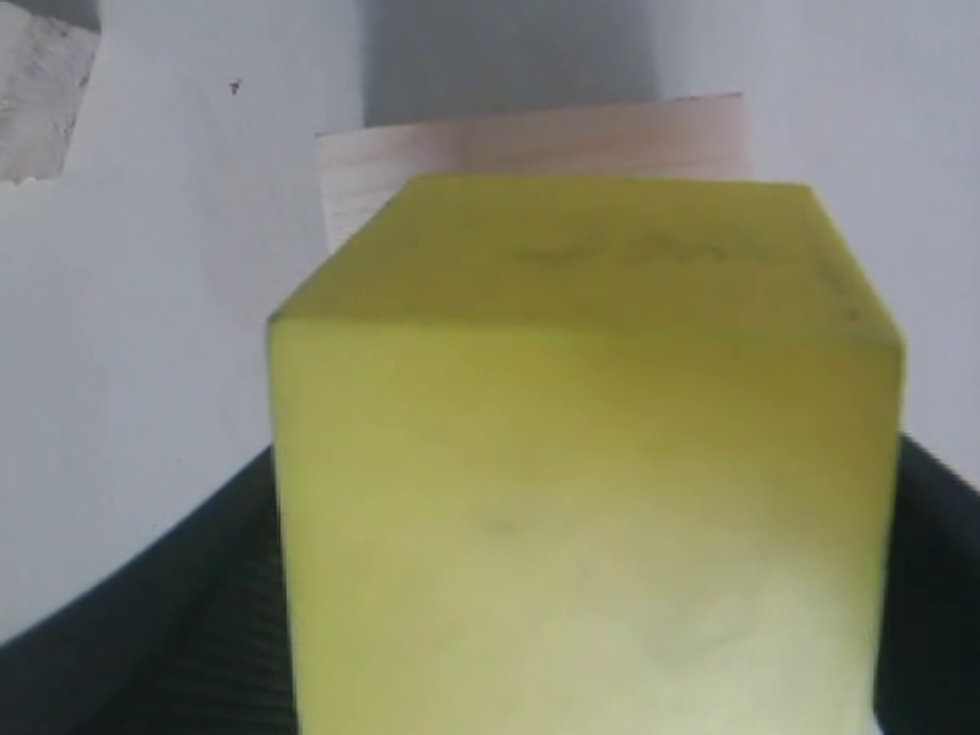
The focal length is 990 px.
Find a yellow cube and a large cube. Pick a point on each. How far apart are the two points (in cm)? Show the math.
Yellow cube: pixel (576, 389), depth ≈ 8.0 cm
Large cube: pixel (586, 467), depth ≈ 8.1 cm
Difference across the image ≈ 0.7 cm
Depth difference = 8.1 − 8.0 = 0.1 cm
Distance = √(difference across the image² + depth difference²) = √(0.7² + 0.1²) = 0.7 cm
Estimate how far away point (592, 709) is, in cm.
8.3
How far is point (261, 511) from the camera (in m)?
0.090
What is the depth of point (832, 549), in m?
0.082
